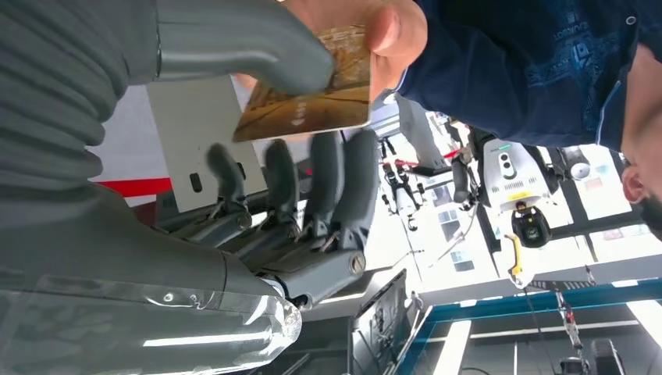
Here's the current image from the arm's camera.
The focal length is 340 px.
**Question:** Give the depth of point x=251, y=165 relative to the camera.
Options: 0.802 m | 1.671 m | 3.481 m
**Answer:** 0.802 m

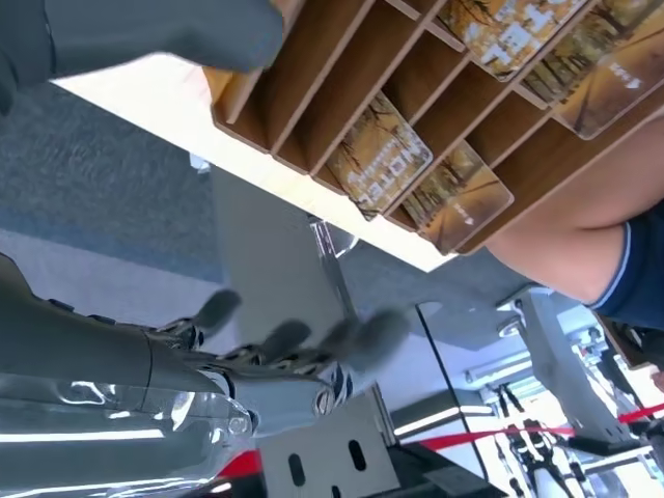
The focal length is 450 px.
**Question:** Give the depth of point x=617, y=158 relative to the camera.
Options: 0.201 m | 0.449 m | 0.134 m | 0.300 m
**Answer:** 0.449 m

